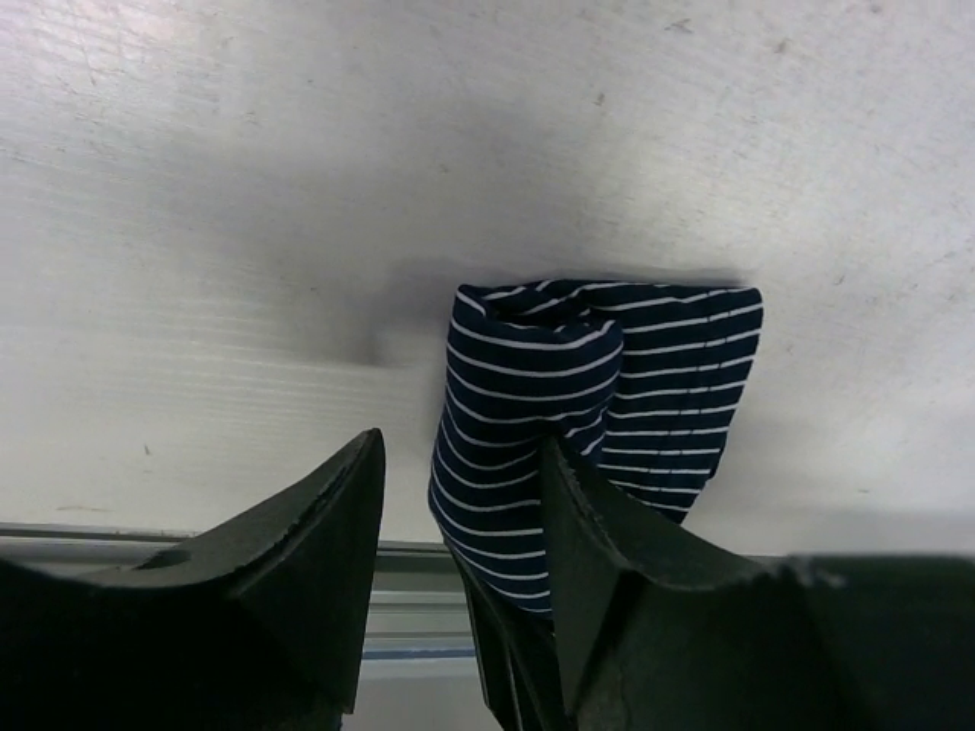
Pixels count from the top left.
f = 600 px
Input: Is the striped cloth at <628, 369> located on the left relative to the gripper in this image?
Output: No
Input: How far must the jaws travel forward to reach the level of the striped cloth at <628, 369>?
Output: 2.6 centimetres
